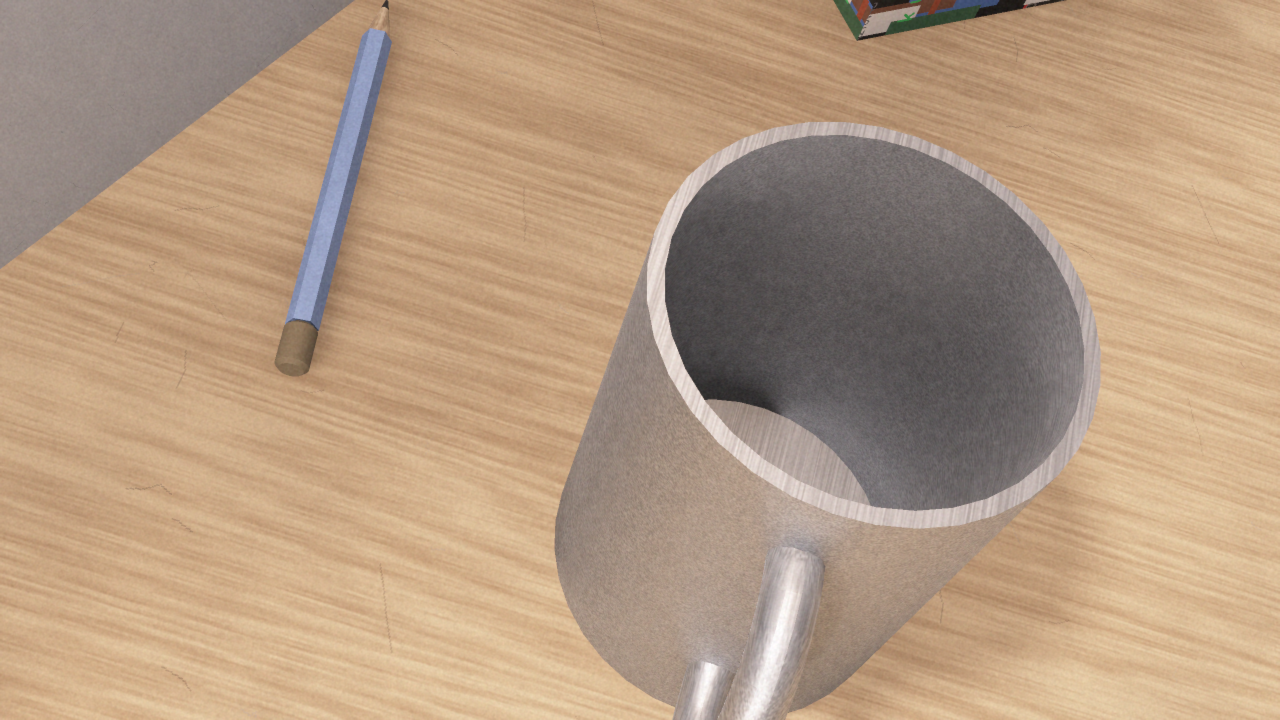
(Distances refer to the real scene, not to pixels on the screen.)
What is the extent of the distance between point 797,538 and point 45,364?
184mm

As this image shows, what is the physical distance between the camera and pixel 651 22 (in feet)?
1.35

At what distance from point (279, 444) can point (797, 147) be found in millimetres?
139

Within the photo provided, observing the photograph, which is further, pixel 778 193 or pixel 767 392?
pixel 767 392

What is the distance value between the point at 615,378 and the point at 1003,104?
209mm

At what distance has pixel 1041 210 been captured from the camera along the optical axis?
405mm

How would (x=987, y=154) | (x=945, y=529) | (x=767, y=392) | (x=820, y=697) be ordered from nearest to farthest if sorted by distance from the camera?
(x=945, y=529), (x=820, y=697), (x=767, y=392), (x=987, y=154)

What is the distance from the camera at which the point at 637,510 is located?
0.26m

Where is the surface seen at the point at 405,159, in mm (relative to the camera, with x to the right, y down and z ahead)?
(-60, -51, 371)

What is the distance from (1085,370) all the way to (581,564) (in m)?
0.11

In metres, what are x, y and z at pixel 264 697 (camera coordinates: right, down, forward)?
(-0.077, 0.069, 0.298)

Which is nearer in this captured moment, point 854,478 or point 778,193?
point 778,193

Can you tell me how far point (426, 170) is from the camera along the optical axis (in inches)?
14.60

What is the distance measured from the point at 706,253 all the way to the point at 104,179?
6.14 inches

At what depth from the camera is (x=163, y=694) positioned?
294 millimetres

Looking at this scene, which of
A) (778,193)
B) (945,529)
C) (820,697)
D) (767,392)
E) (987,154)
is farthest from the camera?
(987,154)

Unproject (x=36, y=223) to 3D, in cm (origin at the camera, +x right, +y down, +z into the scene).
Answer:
(-13.9, -3.1, 33.5)

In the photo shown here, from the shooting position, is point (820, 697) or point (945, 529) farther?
point (820, 697)

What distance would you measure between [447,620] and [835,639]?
89 millimetres

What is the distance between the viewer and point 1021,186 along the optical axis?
0.41 metres

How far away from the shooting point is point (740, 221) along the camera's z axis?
0.915 ft

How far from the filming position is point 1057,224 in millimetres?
403

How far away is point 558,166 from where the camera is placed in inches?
14.94
